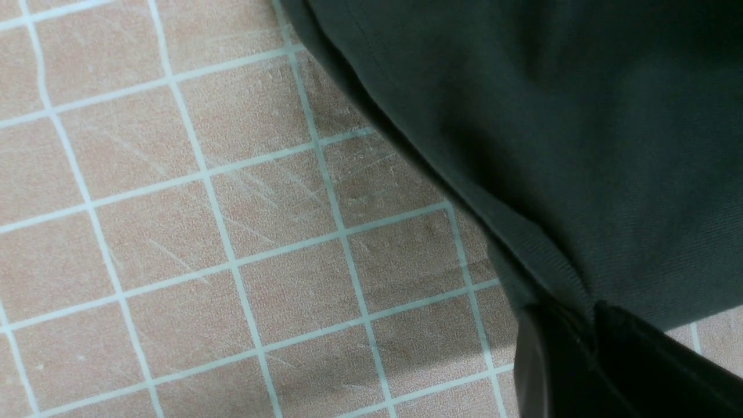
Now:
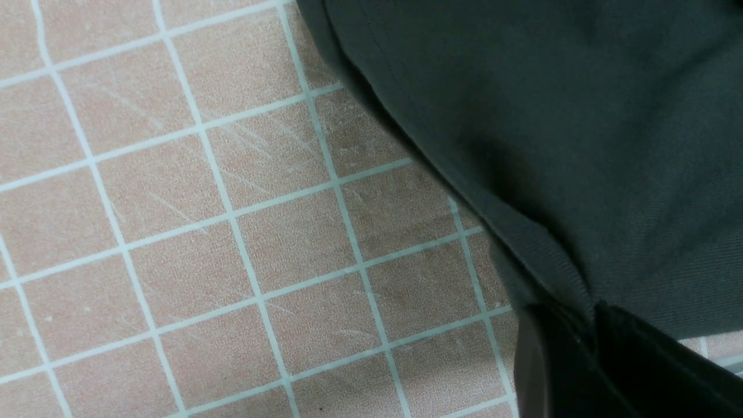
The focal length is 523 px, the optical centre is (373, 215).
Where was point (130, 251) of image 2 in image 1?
[127, 299]
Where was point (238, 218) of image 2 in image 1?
[240, 267]
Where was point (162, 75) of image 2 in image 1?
[167, 120]
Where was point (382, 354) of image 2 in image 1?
[384, 410]
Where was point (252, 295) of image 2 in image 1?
[252, 346]
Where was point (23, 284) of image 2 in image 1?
[14, 331]
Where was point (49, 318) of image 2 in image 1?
[40, 366]
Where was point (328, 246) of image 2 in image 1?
[332, 298]
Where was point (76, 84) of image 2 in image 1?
[77, 127]
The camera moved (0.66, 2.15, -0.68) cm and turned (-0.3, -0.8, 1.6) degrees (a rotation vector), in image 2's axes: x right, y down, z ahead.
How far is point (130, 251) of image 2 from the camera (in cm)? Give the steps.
Same point in image 1: (127, 299)
Lens distortion: small
Corrected for the turn = (127, 299) rotated by (0.3, 0.8, -1.6) degrees = (138, 302)
Disparity in y = 302 − 251 = 51 px
Pixels from centre = 302 − 215 = 87 px
Depth = (focal length × move down − pixels from centre × move ahead) ÷ disparity = (523 × 2.15 − 87 × (-0.68)) ÷ 51 = (1124.45 − (-59.16)) ÷ 51 = 1183.61 ÷ 51 = 23.2 cm
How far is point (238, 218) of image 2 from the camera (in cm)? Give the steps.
Same point in image 1: (240, 267)
Lens distortion: small
Corrected for the turn = (240, 267) rotated by (0.3, 0.8, -1.6) degrees = (249, 268)
Disparity in y = 268 − 218 = 50 px
Pixels from centre = 268 − 215 = 53 px
Depth = (focal length × move down − pixels from centre × move ahead) ÷ disparity = (523 × 2.15 − 53 × (-0.68)) ÷ 50 = (1124.45 − (-36.04)) ÷ 50 = 1160.49 ÷ 50 = 23.2 cm
